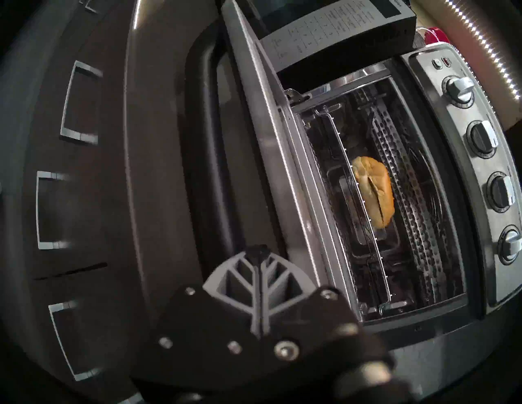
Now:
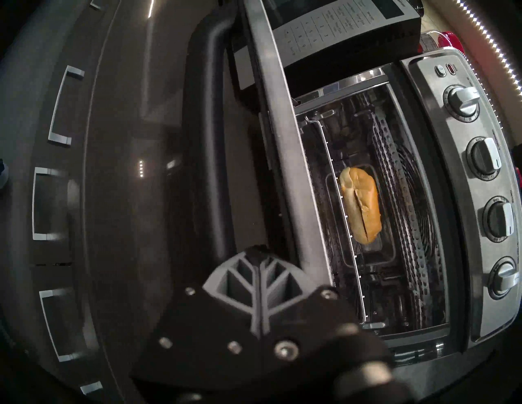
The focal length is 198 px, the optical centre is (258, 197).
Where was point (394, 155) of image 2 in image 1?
[399, 143]
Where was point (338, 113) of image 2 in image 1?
[344, 107]
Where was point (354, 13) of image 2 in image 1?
[355, 13]
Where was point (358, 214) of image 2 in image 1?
[374, 198]
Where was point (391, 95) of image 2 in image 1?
[394, 87]
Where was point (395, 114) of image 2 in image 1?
[396, 105]
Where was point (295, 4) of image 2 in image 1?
[297, 5]
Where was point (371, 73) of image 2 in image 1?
[374, 67]
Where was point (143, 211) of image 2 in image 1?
[185, 200]
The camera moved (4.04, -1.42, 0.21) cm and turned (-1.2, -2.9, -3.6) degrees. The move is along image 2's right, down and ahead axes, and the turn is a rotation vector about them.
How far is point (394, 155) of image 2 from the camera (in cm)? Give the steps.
In image 1: (399, 143)
Lens distortion: too large to triangulate
Estimated depth ≈ 28.1 cm
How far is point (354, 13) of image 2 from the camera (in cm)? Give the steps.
In image 1: (355, 13)
Lens distortion: too large to triangulate
Estimated depth ≈ 22.4 cm
